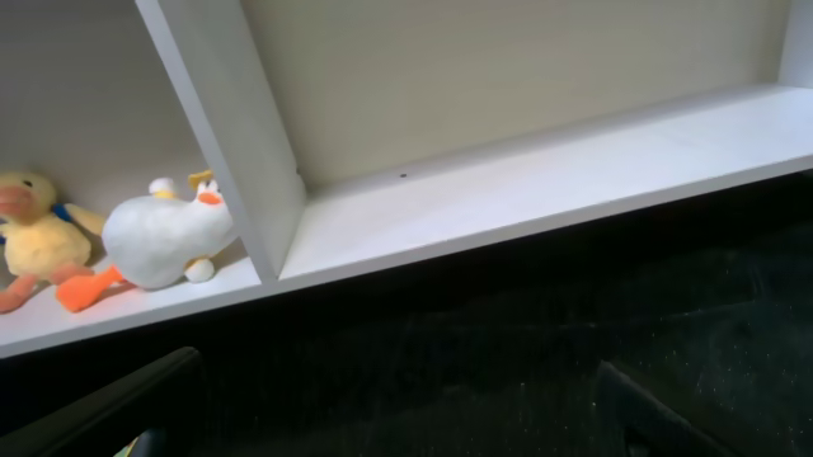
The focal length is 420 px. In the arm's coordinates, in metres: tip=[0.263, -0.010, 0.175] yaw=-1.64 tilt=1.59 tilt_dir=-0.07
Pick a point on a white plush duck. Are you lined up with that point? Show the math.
White plush duck: at (168, 232)
Going straight down, the gripper lands: below the picture
Offset right in the picture ≈ -0.200 m
Offset up in the picture ≈ 0.207 m
Picture right, in the arm's axes = (cos(yaw), sin(yaw)) = (cos(-1.64), sin(-1.64)) = (-0.069, -0.998)
Picture up, in the arm's axes = (-sin(yaw), cos(yaw)) = (0.998, -0.069)
Move = offset right × picture right + offset up × picture up = -0.200 × (-0.069, -0.998) + 0.207 × (0.998, -0.069) = (0.220, 0.185) m
New position = tip + move = (0.263, -0.010) + (0.220, 0.185) = (0.483, 0.175) m
Length of the move = √(0.220² + 0.185²) = 0.287 m
Lined up (within 0.02 m)? 0.287 ≥ 0.02, so no
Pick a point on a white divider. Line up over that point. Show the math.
White divider: at (198, 29)
Going straight down, the gripper lands: below the picture
Offset right in the picture ≈ -0.121 m
Offset up in the picture ≈ 0.231 m
Picture right, in the arm's axes = (cos(yaw), sin(yaw)) = (cos(-1.64), sin(-1.64)) = (-0.069, -0.998)
Picture up, in the arm's axes = (-sin(yaw), cos(yaw)) = (0.998, -0.069)
Move = offset right × picture right + offset up × picture up = -0.121 × (-0.069, -0.998) + 0.231 × (0.998, -0.069) = (0.239, 0.105) m
New position = tip + move = (0.263, -0.010) + (0.239, 0.105) = (0.502, 0.095) m
Length of the move = √(0.239² + 0.105²) = 0.261 m
Lined up to begin with (within 0.02 m)? 0.261 ≥ 0.02, so no
